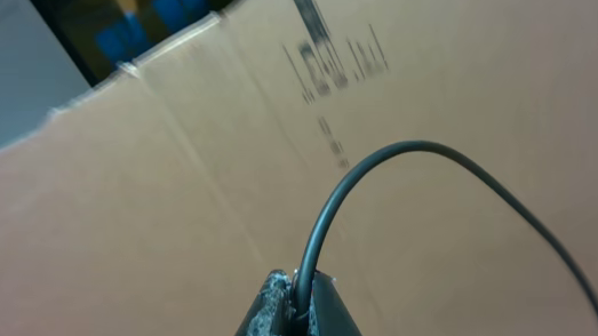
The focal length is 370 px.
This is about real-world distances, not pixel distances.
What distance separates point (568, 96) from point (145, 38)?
7.446 feet

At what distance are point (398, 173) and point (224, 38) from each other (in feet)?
0.91

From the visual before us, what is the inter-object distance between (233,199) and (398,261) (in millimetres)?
258

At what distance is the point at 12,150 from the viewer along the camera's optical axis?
0.59 metres

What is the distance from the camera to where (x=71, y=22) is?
2.22m

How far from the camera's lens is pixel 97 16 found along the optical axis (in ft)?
7.17

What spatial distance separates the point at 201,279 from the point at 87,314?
27.7 cm

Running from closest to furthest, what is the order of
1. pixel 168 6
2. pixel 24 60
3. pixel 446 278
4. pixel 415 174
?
pixel 415 174, pixel 446 278, pixel 168 6, pixel 24 60

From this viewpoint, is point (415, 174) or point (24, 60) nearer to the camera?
point (415, 174)

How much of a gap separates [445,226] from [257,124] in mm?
291

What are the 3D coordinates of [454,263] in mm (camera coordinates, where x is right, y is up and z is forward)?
(223, -137, 529)

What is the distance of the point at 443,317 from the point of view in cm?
57.6

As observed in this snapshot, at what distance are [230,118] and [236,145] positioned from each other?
3.9 centimetres

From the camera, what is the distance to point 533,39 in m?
0.39

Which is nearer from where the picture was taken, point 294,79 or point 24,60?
point 294,79

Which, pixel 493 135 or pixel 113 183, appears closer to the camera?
pixel 493 135

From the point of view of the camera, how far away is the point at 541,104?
41.3cm

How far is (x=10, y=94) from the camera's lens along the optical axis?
2.42 m

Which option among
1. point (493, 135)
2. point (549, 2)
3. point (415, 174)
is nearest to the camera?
point (549, 2)

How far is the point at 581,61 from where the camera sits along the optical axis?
1.269ft

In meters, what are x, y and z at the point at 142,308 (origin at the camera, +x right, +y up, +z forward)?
(-0.285, -0.255, 0.688)

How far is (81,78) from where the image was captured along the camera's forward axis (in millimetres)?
2332

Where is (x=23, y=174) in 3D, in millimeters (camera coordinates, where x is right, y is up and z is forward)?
(-444, -10, 603)
